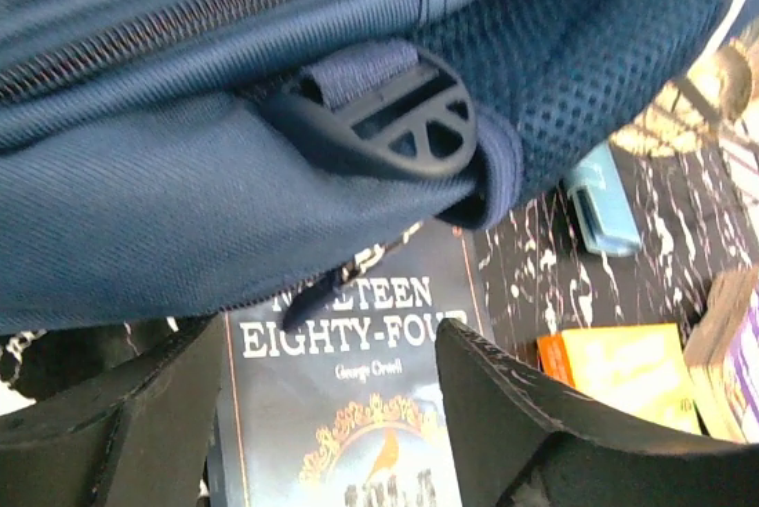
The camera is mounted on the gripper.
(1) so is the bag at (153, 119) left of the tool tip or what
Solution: Yes
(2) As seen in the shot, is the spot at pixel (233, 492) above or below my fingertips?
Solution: Below
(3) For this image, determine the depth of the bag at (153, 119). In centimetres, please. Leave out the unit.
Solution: 9.6
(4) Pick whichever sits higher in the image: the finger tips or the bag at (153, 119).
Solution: The bag at (153, 119)
